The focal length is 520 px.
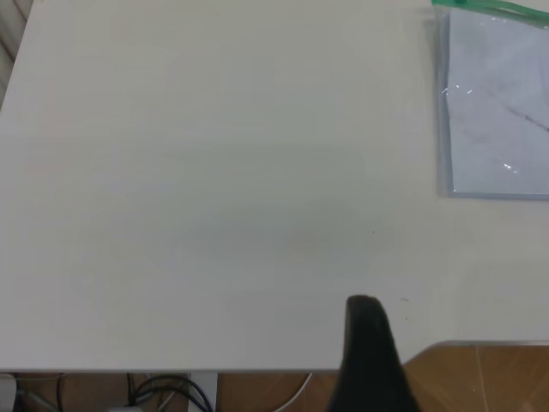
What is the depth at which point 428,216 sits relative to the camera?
498mm

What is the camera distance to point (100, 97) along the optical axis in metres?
0.56

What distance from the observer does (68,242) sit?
0.48m

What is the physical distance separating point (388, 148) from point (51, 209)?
0.33 m

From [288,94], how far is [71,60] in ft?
0.79

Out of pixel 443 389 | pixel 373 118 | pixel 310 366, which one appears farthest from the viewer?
pixel 443 389

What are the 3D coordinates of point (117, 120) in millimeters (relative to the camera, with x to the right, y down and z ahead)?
(-168, -94, 543)

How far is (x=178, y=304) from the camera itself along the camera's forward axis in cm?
46.1

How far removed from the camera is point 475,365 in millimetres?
1135

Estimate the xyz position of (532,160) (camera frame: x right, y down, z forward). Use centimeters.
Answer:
(24.8, -5.1, 52.3)

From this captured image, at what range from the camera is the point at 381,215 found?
0.50 m

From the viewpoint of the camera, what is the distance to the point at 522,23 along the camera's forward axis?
0.60 meters

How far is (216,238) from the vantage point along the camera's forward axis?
487mm

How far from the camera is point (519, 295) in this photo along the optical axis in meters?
0.47

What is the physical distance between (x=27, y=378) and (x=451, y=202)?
3.378 feet

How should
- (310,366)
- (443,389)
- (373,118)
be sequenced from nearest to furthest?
(310,366) < (373,118) < (443,389)

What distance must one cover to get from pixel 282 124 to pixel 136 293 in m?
0.22

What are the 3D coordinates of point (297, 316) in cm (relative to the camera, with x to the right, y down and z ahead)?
(1.5, 9.1, 45.7)

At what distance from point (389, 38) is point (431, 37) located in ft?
0.15

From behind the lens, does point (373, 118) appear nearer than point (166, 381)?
Yes

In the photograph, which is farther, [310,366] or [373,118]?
[373,118]

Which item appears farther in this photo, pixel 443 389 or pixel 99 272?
pixel 443 389

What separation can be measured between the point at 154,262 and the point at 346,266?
0.569ft
